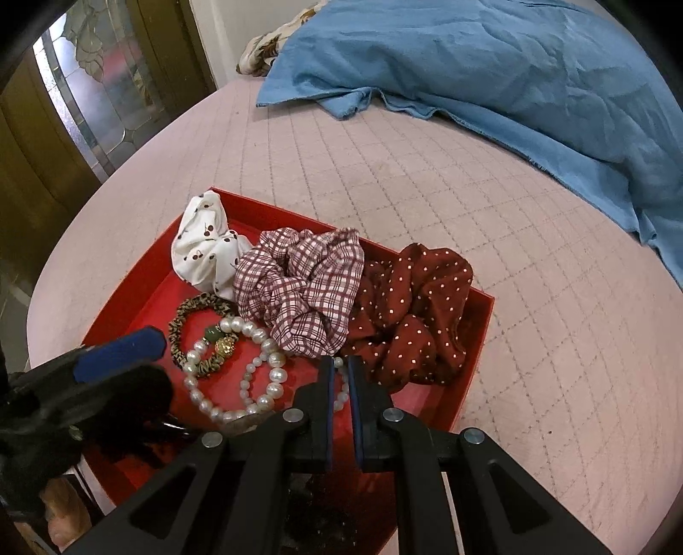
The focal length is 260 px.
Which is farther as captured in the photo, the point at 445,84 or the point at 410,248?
the point at 445,84

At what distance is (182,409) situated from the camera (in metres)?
0.14

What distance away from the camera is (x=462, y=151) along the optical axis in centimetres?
26.1

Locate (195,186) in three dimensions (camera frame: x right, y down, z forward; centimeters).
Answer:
(-16.8, -12.8, 26.0)

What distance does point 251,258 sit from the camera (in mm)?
145

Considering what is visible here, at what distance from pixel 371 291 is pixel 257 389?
0.09 m

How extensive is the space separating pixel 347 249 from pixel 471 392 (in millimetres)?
114

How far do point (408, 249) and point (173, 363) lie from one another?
0.17 meters

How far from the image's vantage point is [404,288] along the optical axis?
4.94 inches

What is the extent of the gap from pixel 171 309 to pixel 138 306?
1.45 inches

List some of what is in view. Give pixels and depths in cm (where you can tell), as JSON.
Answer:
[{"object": "thin small-pearl strand", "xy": [342, 395]}, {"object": "checked scrunchie", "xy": [299, 286], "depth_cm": 13.3}]

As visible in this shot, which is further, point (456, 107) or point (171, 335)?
point (456, 107)

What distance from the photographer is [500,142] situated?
0.27 m

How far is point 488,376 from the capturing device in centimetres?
14.2

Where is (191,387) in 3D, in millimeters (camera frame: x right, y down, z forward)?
(-91, 58, 138)

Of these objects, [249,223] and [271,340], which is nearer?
[271,340]

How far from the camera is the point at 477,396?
137 millimetres

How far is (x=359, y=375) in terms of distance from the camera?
10.3 cm
